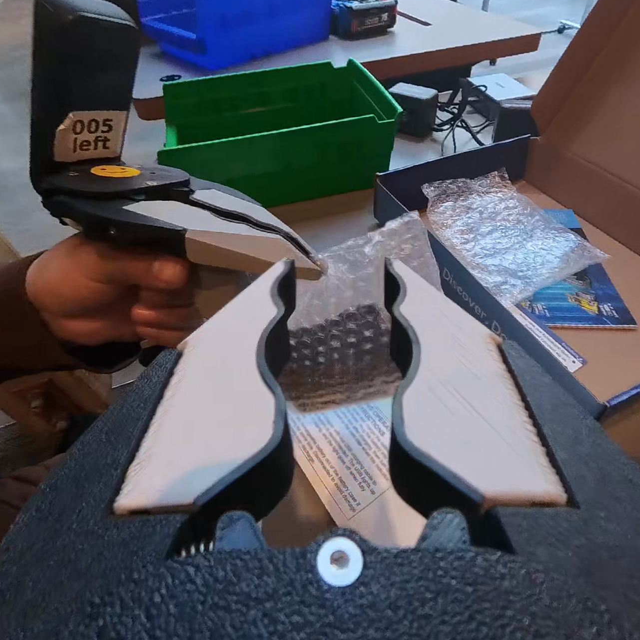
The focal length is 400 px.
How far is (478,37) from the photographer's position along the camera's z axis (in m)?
0.715

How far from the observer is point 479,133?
24.21 inches

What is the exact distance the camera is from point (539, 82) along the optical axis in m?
2.418

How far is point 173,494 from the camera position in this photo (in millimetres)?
66

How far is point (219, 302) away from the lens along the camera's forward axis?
0.717 feet

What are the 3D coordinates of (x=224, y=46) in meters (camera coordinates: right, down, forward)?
(-0.154, -0.450, 0.653)

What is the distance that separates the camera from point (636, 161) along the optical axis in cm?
40.1

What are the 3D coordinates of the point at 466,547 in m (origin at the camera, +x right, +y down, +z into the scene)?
(0.021, 0.032, 0.058)

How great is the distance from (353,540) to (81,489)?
0.143 feet

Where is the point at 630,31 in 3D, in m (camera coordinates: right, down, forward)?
(0.339, -0.315, 0.404)

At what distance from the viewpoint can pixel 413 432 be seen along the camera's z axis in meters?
0.074

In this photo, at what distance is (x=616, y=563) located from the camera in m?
0.054

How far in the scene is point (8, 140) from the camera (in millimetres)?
2495
